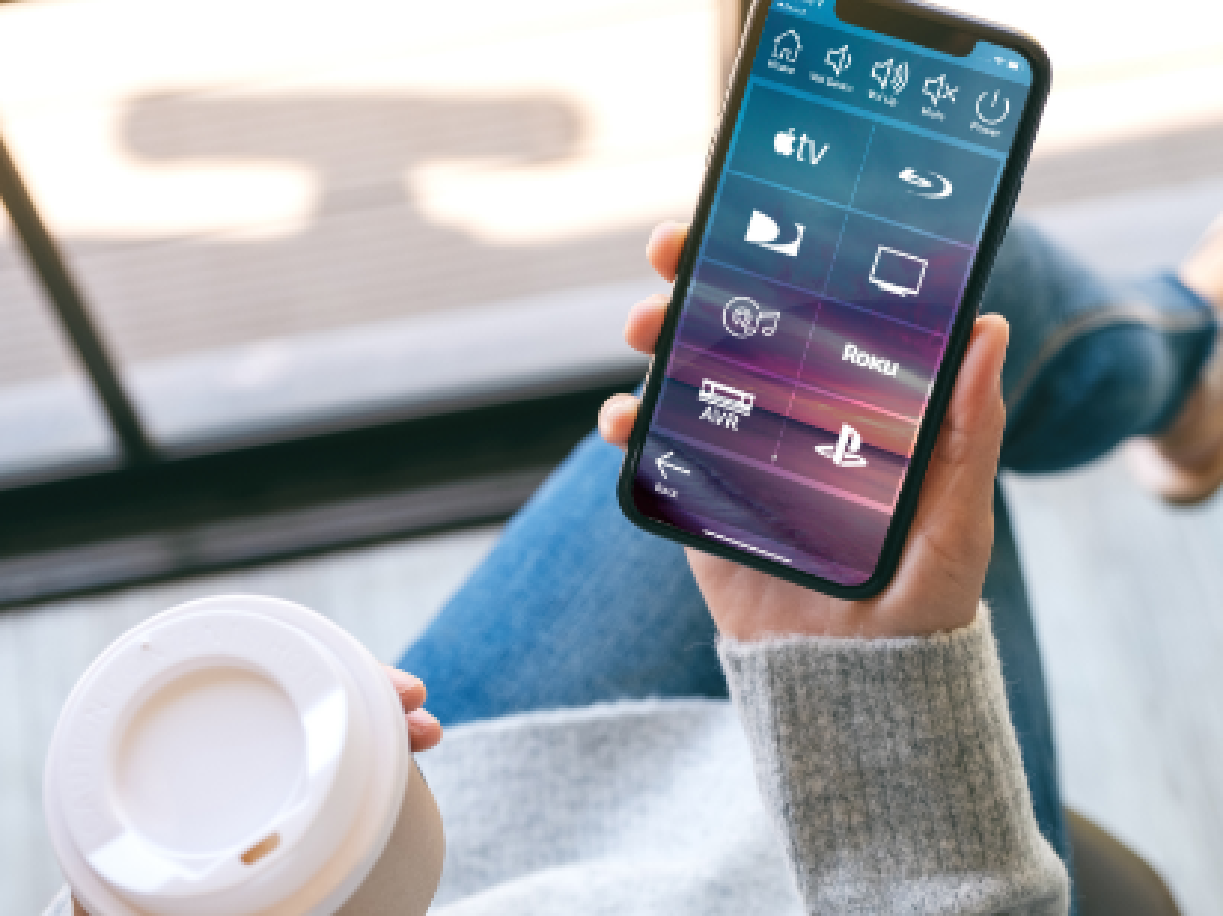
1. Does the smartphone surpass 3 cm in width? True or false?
True
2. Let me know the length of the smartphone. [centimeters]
Roughly 15.0 cm
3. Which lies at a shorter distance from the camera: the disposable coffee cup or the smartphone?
The disposable coffee cup
